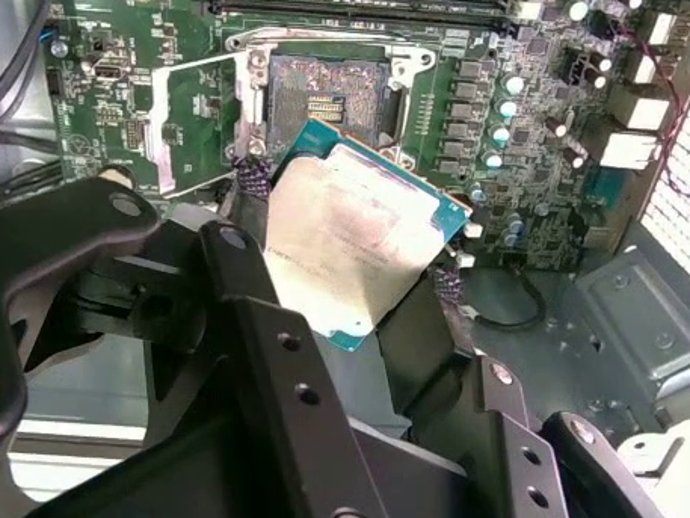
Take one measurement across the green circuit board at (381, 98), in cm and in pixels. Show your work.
True span: about 28.2 cm
Edge pixels: (53, 98), (604, 98)
Apparent span = 604 - 53 = 551 px
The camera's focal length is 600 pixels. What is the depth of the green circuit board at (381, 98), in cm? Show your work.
Distance from the camera = focal length * true span / apparent span = 600 * 28.2 / 551 = 30.7 cm
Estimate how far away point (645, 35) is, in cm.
27.4
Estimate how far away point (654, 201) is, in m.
0.29
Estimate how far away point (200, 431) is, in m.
0.08
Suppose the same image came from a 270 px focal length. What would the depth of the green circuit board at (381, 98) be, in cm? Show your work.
Distance from the camera = focal length * true span / apparent span = 270 * 28.2 / 551 = 13.8 cm
